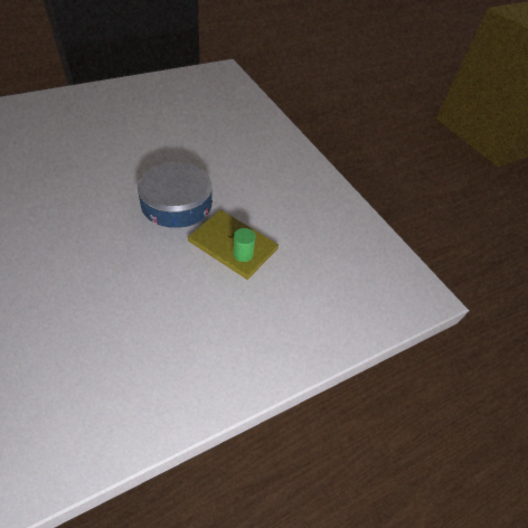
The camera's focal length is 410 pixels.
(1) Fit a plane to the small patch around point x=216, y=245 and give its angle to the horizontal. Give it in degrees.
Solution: 1
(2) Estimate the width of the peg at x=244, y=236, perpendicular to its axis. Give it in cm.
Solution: 2.2
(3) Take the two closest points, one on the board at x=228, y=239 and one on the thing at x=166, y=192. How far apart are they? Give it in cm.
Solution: 0.7
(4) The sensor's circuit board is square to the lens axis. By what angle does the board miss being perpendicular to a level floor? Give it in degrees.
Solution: 51
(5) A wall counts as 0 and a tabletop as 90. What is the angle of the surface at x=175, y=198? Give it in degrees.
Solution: 90
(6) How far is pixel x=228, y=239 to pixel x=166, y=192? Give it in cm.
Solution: 8.8
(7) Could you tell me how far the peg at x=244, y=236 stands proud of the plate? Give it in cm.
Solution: 2.9
